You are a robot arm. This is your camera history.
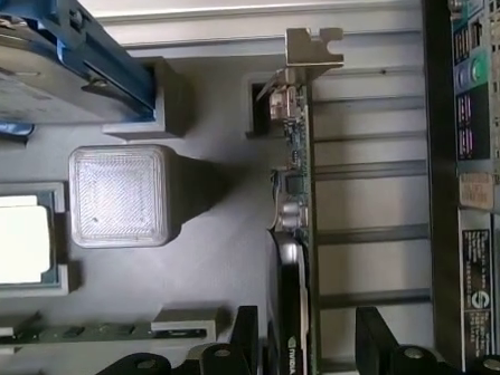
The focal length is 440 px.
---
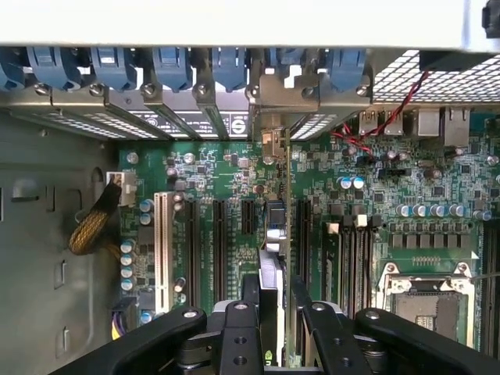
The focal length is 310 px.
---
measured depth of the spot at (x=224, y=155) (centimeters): 22.7
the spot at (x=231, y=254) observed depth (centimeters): 23.0
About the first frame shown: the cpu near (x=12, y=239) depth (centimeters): 25.3
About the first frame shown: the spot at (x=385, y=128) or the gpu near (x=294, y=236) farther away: spot at (x=385, y=128)
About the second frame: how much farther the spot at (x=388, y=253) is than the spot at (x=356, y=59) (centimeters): 13.0
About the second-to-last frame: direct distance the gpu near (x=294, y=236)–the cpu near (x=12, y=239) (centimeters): 16.4
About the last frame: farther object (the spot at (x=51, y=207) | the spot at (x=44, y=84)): spot at (x=51, y=207)
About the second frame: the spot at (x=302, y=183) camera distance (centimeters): 22.9
